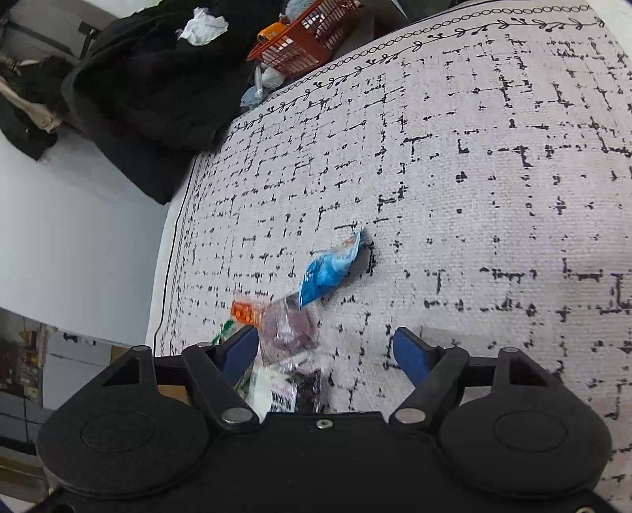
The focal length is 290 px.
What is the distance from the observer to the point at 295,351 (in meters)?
0.21

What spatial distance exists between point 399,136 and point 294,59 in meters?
0.27

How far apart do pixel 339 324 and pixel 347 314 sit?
0.01 metres

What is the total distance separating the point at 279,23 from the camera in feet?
1.23

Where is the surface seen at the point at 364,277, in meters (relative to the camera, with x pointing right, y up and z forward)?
(0.027, -0.012, 0.202)

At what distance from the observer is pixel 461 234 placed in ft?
0.53

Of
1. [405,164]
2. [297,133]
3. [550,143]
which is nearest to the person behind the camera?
[550,143]

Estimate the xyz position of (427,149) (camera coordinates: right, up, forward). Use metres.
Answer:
(0.074, 0.080, 0.193)

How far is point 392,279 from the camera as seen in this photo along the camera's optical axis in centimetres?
18.5

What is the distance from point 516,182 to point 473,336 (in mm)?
96

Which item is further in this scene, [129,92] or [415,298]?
[129,92]

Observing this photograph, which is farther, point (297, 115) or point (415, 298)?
point (297, 115)

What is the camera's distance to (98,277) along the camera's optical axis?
1.08m

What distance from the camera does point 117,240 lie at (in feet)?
3.87

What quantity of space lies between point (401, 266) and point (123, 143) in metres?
0.50

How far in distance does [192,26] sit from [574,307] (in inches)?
25.92

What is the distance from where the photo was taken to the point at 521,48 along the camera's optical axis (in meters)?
0.15

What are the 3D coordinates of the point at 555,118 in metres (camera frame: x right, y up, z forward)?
(0.154, 0.095, 0.133)

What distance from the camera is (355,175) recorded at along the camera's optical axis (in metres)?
0.23

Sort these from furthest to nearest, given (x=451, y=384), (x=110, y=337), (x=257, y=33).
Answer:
(x=110, y=337), (x=257, y=33), (x=451, y=384)

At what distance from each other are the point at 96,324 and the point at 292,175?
1.32m

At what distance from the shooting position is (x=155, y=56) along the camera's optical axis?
358mm

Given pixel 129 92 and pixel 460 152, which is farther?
pixel 129 92
